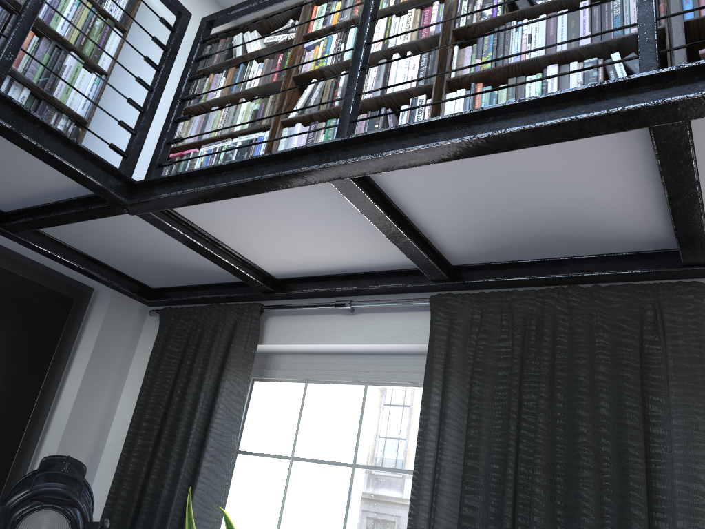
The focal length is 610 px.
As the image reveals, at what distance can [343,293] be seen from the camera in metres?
2.69

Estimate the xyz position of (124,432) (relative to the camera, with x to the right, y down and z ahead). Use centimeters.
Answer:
(-115, 97, 307)

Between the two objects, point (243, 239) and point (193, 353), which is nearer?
point (243, 239)

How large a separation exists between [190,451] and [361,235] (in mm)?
1212

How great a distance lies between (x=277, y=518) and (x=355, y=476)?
41 cm

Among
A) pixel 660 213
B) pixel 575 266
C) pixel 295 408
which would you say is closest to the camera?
pixel 660 213

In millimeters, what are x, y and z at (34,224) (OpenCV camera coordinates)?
(-1349, -67, 2584)

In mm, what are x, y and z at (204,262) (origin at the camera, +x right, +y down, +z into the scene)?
(-691, 106, 2855)

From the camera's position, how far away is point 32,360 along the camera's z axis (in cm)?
293

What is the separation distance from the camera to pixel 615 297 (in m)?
2.02

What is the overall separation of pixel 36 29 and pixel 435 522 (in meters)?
2.63

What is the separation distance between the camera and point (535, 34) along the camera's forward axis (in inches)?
98.7

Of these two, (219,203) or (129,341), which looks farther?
(129,341)

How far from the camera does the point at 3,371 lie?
111 inches

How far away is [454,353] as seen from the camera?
2207mm

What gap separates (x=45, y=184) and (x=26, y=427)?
127cm

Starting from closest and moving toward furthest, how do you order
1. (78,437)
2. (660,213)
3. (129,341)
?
1. (660,213)
2. (78,437)
3. (129,341)

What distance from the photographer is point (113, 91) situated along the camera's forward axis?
10.9 ft

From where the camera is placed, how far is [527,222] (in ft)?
6.62

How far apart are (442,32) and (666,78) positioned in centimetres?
156

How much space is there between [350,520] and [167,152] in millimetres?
1600

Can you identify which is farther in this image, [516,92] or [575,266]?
[516,92]

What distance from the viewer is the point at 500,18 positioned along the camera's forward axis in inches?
103
